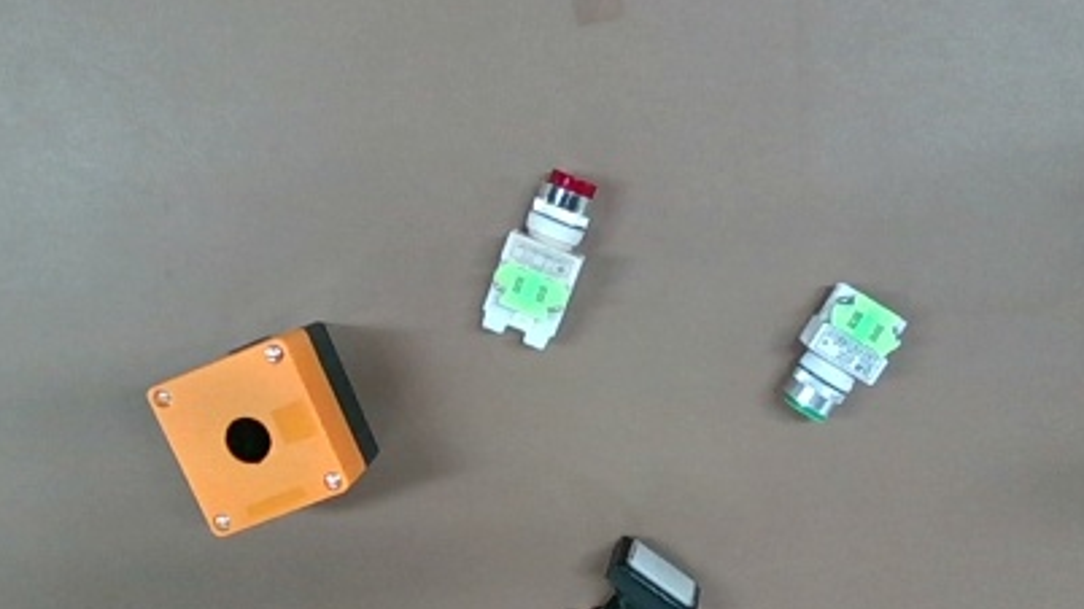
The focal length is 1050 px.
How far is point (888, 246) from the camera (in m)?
0.51
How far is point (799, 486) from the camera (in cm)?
53.9
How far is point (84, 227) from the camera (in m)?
0.52
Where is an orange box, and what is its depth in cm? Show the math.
Pixel: (268, 435)
Endpoints: (233, 354), (300, 508)
Span in the image = √((300 - 233)² + (508 - 354)²) = 168 px
Real span ≈ 7.6 cm
Depth = focal length · real span / span in the image = 1050 · 7.6 / 168 = 47.5 cm
